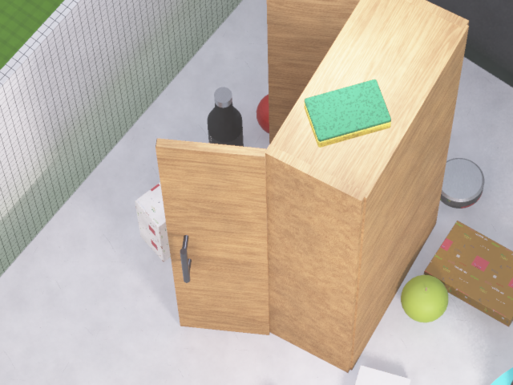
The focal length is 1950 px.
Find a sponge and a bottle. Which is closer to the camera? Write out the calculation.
Sponge: at (347, 113), depth ≈ 268.6 cm
Bottle: at (224, 120), depth ≈ 328.8 cm
Depths: 268.6 < 328.8
Closer to the camera: sponge
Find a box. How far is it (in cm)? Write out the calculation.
Location: (476, 271)
Edges: (465, 302), (498, 243)
Apparent span = sqrt((498 - 465)^2 + (302 - 243)^2) = 68 px
Physical span ≈ 11.8 cm
Distance from the camera = focal length * physical span / apparent span = 1950 * 11.8 / 68 = 338.4 cm
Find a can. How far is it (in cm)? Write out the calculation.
Location: (462, 183)
Edges: (459, 207), (467, 159)
Apparent span = sqrt((467 - 459)^2 + (207 - 159)^2) = 49 px
Physical span ≈ 8.7 cm
Distance from the camera = focal length * physical span / apparent span = 1950 * 8.7 / 49 = 346.2 cm
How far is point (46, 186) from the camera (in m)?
3.528
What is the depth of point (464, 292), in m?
3.299
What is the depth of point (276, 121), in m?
3.244
